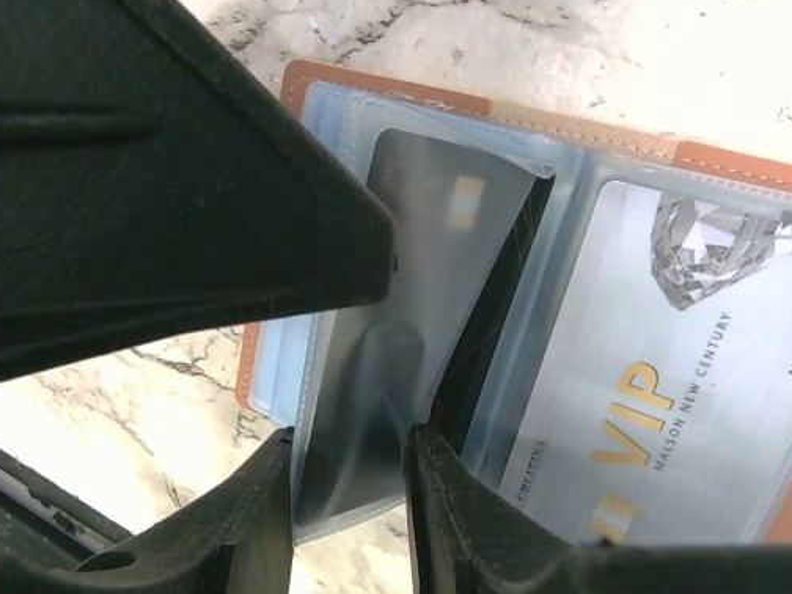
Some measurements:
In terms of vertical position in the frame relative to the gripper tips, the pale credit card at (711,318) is further up.
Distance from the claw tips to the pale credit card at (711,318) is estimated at 0.083 meters.
